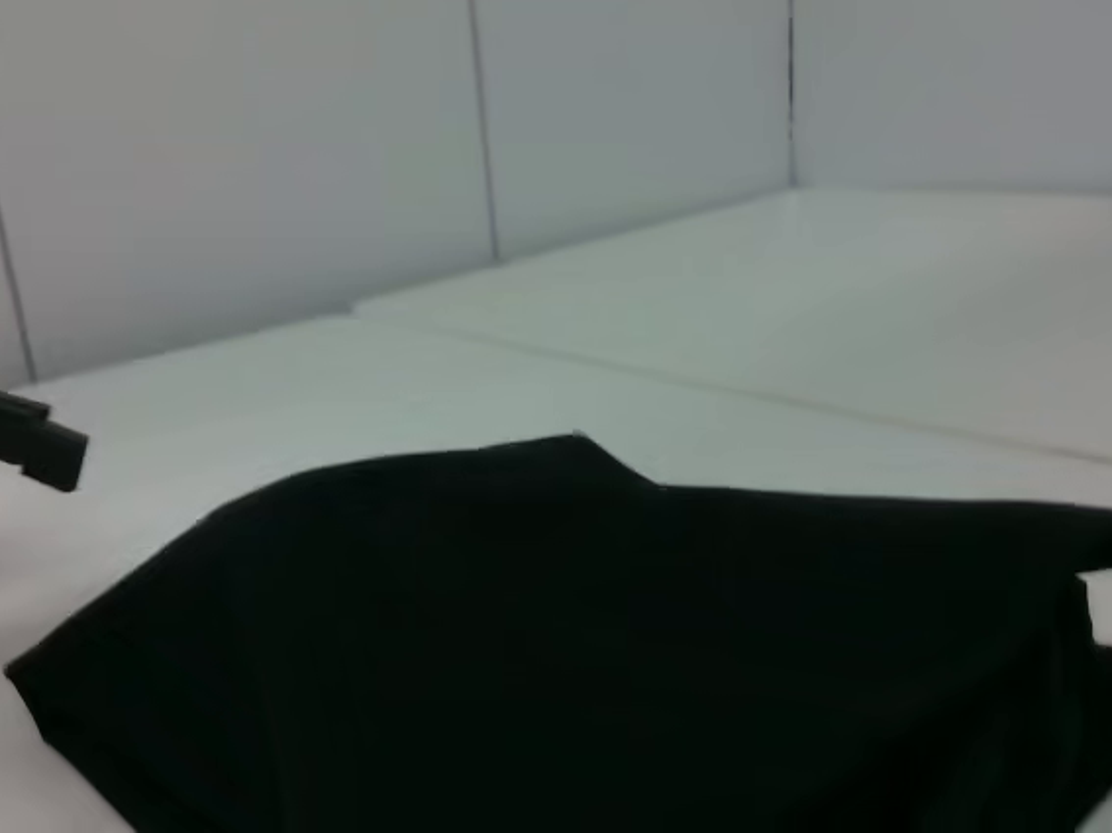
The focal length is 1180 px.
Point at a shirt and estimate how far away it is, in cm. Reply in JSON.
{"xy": [589, 637], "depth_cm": 36.3}
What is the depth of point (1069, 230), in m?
0.942
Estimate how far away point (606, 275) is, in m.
0.947
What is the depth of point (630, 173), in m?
1.127
